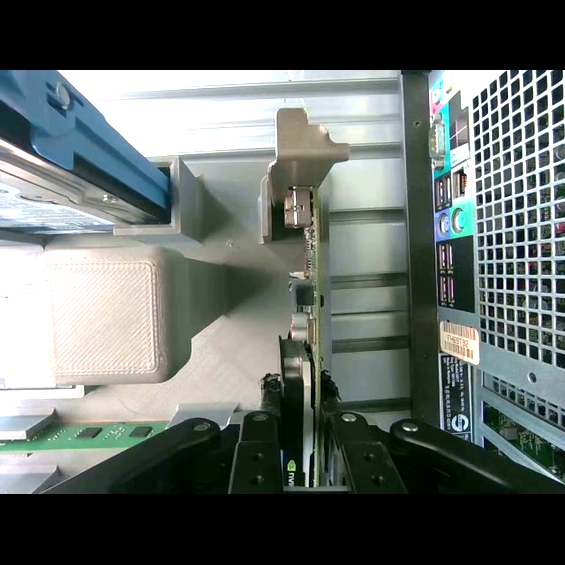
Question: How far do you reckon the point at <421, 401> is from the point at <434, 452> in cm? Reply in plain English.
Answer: The distance separating the point at <421, 401> and the point at <434, 452> is roughly 12.6 cm.

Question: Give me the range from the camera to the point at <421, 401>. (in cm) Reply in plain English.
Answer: From the viewpoint of this photo, the point at <421, 401> is 20.6 cm away.

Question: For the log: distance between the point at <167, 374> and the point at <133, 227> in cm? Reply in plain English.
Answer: The actual distance between the point at <167, 374> and the point at <133, 227> is close to 12.0 cm.

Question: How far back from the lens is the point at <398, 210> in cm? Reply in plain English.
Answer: Relative to the camera, the point at <398, 210> sits at a depth of 21.5 cm.

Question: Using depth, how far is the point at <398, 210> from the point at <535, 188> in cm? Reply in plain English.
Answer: The straight-line distance between the point at <398, 210> and the point at <535, 188> is 9.5 cm.

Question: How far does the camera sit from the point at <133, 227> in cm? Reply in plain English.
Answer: The camera's distance to the point at <133, 227> comes out to 17.1 cm.

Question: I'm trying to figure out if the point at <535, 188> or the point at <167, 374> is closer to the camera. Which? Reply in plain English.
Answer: Of the two, the point at <535, 188> and the point at <167, 374>, the one nearest the camera is the point at <167, 374>.

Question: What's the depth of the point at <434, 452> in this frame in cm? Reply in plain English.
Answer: The point at <434, 452> is at a depth of 9.0 cm.

